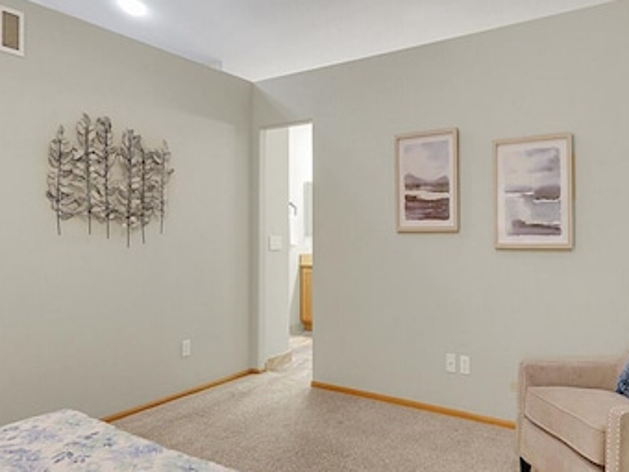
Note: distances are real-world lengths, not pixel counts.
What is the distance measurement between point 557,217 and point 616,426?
1.43 m

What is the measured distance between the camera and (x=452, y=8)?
11.7 feet

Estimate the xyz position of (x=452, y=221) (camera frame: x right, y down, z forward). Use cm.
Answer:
(96, -11, 317)

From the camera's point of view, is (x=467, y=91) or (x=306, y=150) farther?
(x=306, y=150)

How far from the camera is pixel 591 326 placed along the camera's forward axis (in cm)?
264

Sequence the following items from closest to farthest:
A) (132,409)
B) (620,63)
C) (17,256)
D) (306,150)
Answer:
1. (620,63)
2. (17,256)
3. (132,409)
4. (306,150)

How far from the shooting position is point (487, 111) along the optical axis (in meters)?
3.02

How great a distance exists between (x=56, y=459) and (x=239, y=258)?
2.80 m

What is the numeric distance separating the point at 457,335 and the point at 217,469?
2169 millimetres

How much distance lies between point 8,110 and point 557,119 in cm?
317

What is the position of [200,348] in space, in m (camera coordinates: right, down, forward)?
(-0.85, 0.88, 3.93)

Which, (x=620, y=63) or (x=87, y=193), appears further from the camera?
(x=87, y=193)

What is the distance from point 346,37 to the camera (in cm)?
431

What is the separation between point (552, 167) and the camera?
9.01 ft

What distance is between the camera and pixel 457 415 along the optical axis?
316cm

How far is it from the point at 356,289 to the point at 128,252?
1623 mm

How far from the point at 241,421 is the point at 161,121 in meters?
2.18

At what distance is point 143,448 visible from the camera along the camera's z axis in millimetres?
1545

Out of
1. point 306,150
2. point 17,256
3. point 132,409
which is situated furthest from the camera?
point 306,150

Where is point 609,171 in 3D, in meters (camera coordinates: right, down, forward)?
(1.72, -0.38, 2.57)

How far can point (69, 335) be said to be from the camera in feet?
10.4

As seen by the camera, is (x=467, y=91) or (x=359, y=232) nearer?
(x=467, y=91)

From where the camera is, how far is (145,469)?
1.40 metres
